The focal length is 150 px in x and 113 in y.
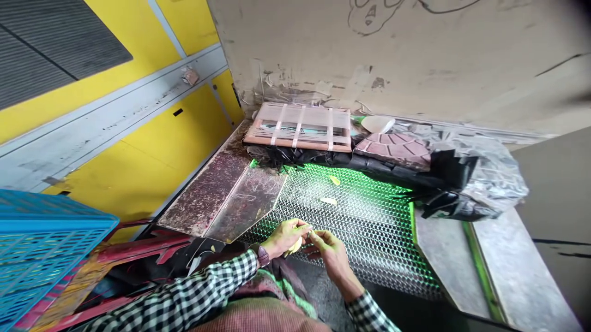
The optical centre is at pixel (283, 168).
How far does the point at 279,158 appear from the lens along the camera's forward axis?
0.454 m

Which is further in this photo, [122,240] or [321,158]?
[122,240]

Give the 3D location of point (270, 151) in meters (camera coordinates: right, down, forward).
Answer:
(-0.040, -0.070, 0.443)

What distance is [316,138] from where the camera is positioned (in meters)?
0.451

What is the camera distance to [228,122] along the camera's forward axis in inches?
55.59

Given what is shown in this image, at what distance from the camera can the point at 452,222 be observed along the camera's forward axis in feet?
1.445

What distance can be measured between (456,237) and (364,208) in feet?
0.837

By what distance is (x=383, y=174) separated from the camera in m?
0.411

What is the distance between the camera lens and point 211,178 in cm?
50.3

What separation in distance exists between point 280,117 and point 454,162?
467 mm

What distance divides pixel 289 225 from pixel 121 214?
44.16 inches

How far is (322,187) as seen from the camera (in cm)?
53.9

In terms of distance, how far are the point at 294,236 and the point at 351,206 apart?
0.260 metres

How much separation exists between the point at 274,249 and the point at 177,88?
122.7 centimetres

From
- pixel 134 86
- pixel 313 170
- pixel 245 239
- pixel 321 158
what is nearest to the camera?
pixel 321 158

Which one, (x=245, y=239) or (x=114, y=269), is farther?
(x=114, y=269)

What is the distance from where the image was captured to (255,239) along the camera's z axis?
0.443 meters

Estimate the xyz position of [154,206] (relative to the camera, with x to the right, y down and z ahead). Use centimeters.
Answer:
(-96.1, 37.3, 108.8)

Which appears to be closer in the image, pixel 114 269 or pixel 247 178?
pixel 247 178

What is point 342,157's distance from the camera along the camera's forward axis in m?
0.400

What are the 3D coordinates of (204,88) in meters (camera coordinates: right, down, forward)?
(-0.572, -0.772, 1.050)

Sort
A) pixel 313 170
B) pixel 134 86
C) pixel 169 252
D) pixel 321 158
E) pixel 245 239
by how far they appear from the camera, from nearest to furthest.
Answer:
pixel 321 158 → pixel 245 239 → pixel 313 170 → pixel 134 86 → pixel 169 252

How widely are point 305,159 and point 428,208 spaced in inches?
14.88
